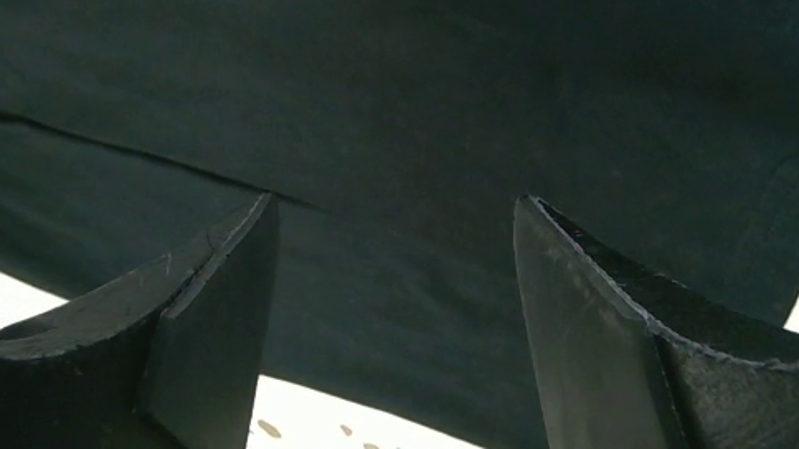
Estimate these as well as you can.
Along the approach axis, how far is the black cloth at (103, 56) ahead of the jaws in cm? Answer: About 9.5 centimeters.
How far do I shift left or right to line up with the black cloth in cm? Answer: Approximately 11.0 centimeters left.
